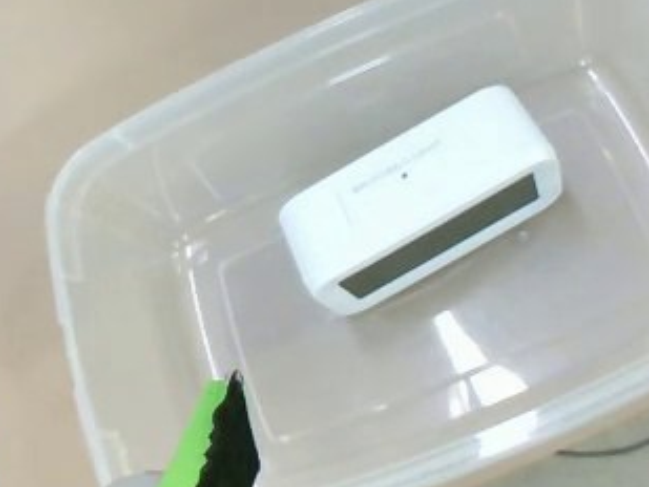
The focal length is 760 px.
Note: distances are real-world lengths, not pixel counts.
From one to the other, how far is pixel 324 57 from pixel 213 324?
0.173m

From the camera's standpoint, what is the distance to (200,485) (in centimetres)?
11.5

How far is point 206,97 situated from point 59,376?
21.8 centimetres

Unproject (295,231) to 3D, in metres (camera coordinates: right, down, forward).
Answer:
(-0.014, -0.005, 0.367)

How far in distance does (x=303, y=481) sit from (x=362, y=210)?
15.6cm

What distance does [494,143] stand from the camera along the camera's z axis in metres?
0.345

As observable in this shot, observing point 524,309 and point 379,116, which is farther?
point 379,116

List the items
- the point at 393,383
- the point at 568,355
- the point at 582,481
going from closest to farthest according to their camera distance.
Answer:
the point at 568,355 → the point at 393,383 → the point at 582,481

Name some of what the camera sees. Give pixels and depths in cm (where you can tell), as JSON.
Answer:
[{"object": "clear plastic bin", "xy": [122, 183]}, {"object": "bare white clock", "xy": [419, 198], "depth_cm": 34.9}]

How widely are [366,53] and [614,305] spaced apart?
182mm

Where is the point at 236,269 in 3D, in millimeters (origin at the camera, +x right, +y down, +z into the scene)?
(-52, 16, 451)

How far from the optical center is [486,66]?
402mm

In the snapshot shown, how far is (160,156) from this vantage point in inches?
15.64

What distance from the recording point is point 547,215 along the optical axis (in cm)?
39.9

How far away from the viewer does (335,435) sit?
1.335 ft

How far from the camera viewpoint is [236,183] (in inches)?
17.34

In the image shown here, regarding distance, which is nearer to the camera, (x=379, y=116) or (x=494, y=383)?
(x=494, y=383)

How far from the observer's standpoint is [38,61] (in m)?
0.556
